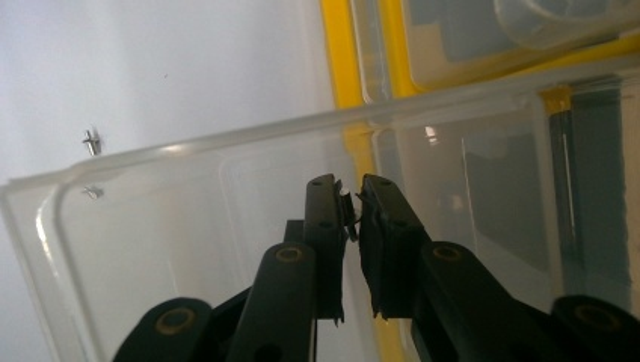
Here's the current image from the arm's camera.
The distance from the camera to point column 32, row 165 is 226 mm.
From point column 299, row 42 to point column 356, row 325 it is 218 mm.
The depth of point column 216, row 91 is 230 mm.
